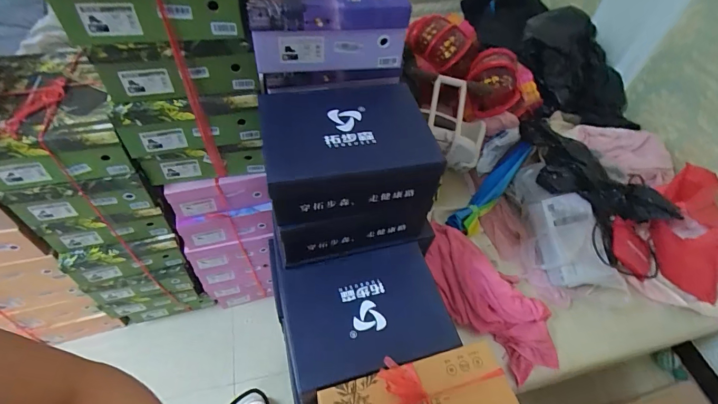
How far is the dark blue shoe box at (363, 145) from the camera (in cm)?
71.8
